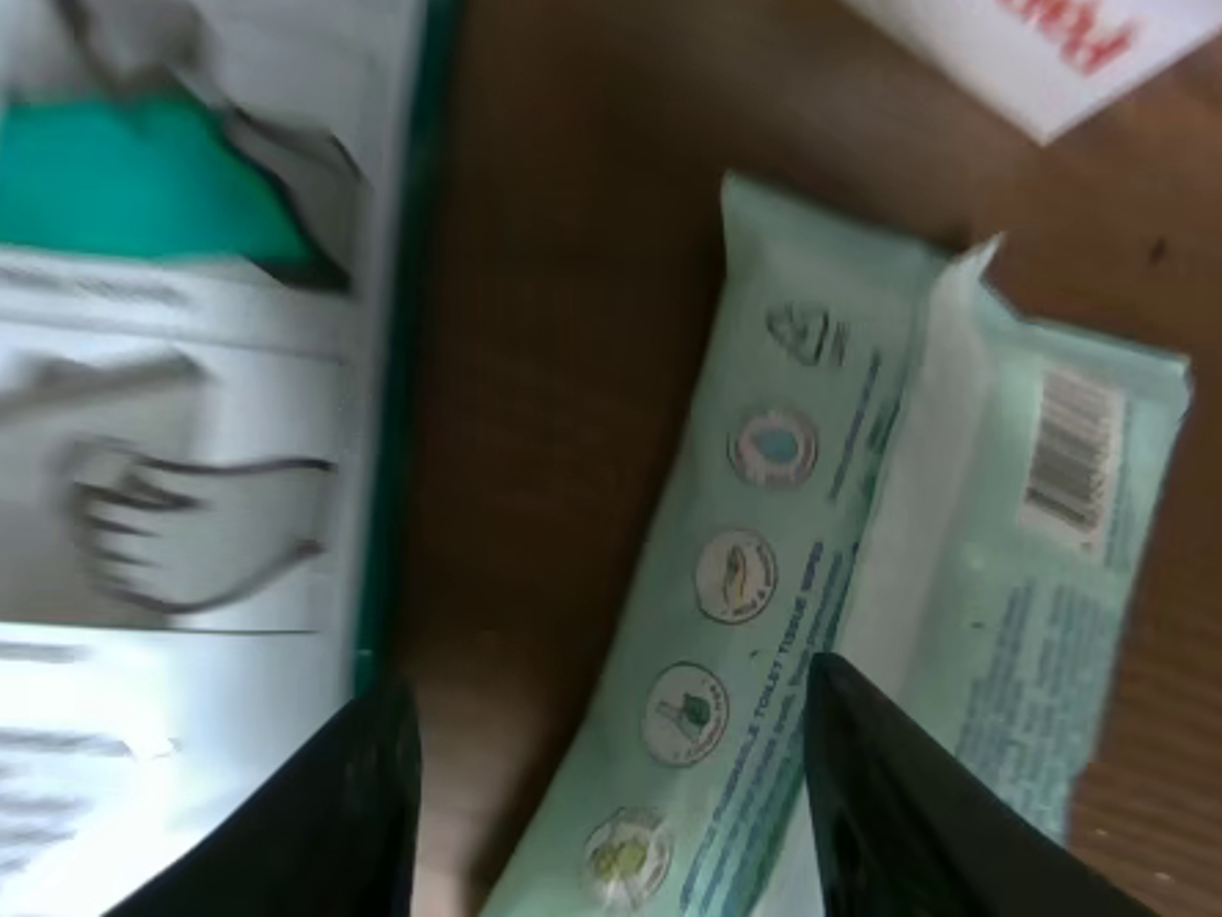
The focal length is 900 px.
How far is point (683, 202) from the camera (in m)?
0.156
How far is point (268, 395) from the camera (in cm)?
12.6
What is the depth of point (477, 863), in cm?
13.8
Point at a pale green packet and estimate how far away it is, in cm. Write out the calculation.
Position in the image: (661, 819)
Endpoints: (643, 557), (836, 621)
Apparent span = √((836 − 643)² + (621 − 557)²) = 203 px
Physical span ≈ 3.1 cm
Depth = focal length × physical span / apparent span = 900 × 3.1 / 203 = 13.7 cm
